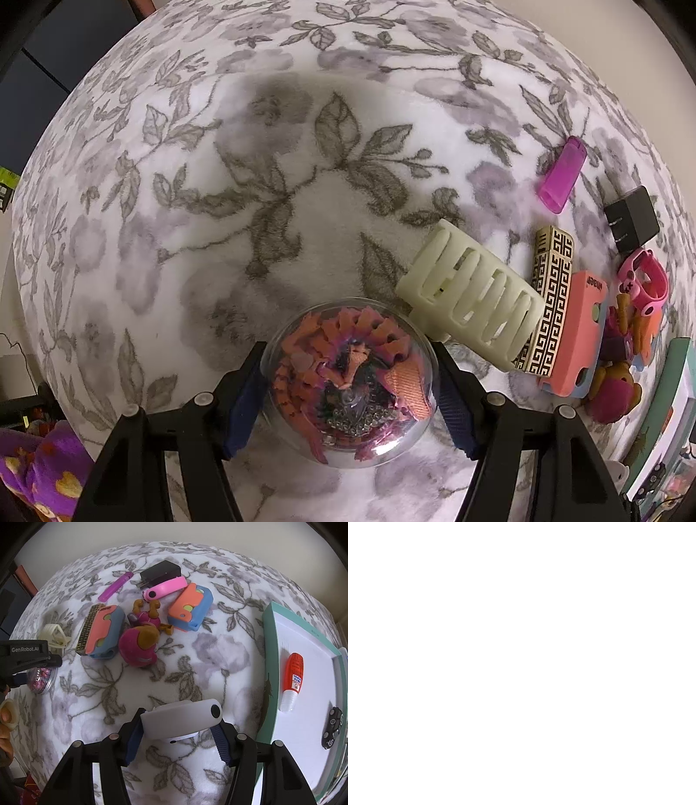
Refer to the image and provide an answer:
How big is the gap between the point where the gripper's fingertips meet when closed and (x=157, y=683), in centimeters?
3.4

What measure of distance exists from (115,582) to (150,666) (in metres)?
0.18

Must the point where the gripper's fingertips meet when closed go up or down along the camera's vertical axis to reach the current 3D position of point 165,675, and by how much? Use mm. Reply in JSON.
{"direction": "up", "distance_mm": 36}

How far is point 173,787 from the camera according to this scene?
10.0 centimetres

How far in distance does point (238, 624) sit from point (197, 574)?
0.12 meters

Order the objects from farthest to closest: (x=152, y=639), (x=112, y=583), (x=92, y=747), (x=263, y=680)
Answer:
(x=112, y=583)
(x=263, y=680)
(x=152, y=639)
(x=92, y=747)

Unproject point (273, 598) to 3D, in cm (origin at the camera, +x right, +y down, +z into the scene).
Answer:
(18.3, -14.4, 17.0)

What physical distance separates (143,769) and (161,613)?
0.592 ft

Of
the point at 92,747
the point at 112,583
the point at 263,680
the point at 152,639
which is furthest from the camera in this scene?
the point at 112,583

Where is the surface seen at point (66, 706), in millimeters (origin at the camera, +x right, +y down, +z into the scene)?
(-140, 40, 126)

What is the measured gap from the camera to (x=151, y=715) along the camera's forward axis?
0.258ft

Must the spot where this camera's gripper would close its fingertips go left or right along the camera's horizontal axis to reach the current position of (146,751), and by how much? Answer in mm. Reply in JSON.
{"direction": "left", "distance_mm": 30}

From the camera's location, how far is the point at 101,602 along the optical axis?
0.17m

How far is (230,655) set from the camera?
0.455 feet

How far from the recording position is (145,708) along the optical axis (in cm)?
12.5

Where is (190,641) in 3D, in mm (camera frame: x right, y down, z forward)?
(16, -37, 145)

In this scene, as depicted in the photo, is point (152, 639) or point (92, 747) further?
point (152, 639)

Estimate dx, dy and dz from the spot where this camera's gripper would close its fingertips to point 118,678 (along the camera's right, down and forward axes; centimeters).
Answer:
(-6.3, -3.3, 0.5)

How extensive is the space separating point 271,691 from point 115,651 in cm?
17.0

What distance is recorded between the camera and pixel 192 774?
0.10 m

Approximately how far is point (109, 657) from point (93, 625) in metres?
0.05

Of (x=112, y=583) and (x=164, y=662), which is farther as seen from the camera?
(x=112, y=583)

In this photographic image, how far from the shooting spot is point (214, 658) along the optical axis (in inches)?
5.44

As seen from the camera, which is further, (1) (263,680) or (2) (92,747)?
(1) (263,680)

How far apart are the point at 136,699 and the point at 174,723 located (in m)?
0.06

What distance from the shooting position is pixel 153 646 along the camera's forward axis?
0.381 ft

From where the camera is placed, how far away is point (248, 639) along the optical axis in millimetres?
144
